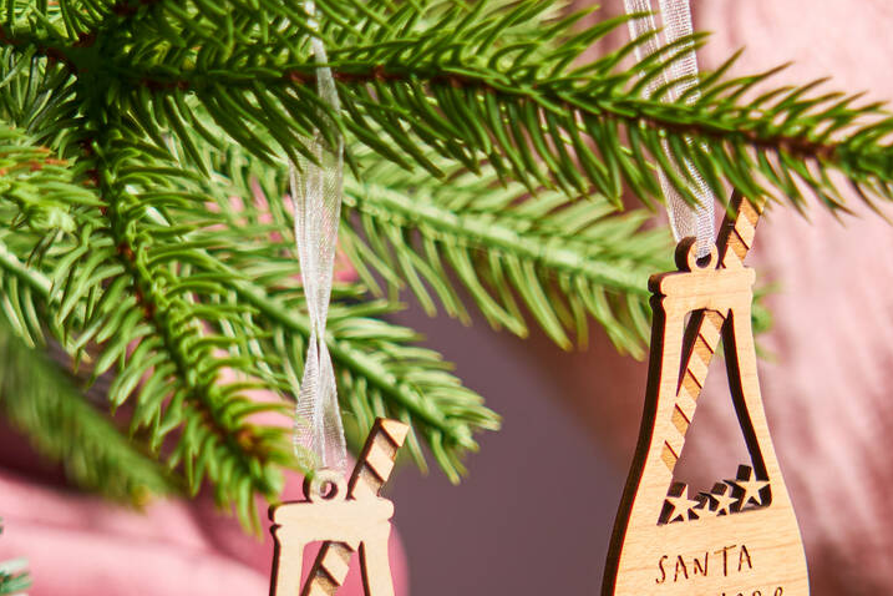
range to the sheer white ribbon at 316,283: 0.272 metres
